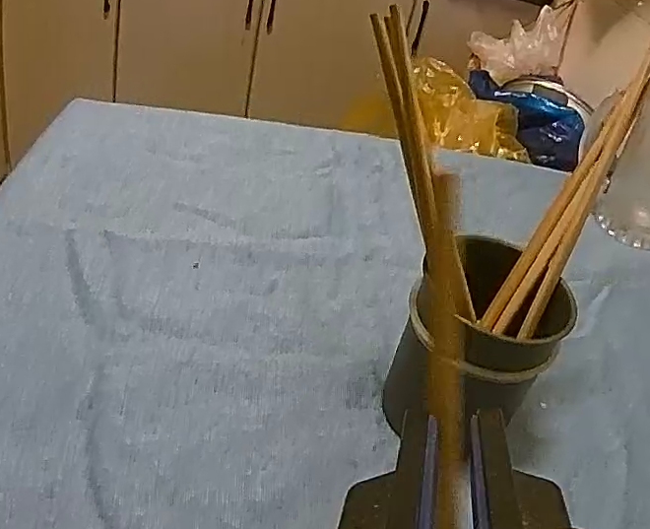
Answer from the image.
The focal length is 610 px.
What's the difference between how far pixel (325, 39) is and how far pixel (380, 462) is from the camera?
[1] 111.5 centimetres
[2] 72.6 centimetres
[1] 111.5 centimetres
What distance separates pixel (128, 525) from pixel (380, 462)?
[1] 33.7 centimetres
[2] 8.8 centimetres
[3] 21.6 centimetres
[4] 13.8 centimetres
[4] 13.8 centimetres
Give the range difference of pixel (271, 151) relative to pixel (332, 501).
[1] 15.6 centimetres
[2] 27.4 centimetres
[2] 27.4 centimetres
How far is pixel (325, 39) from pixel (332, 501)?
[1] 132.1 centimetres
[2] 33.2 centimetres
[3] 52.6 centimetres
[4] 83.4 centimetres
[1] 132.1 centimetres
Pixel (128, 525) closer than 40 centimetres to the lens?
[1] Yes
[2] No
[1] Yes
